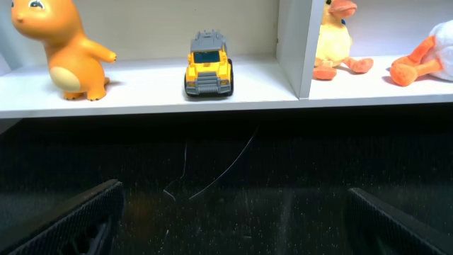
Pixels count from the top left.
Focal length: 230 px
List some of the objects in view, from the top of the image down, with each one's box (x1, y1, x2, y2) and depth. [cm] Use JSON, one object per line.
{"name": "orange dinosaur figure", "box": [11, 0, 117, 101], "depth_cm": 28.7}
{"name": "yellow plush duck", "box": [314, 0, 374, 80], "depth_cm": 32.6}
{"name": "white plush toy", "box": [390, 21, 453, 86], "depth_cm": 29.1}
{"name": "yellow toy truck", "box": [184, 30, 234, 97], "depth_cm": 27.7}

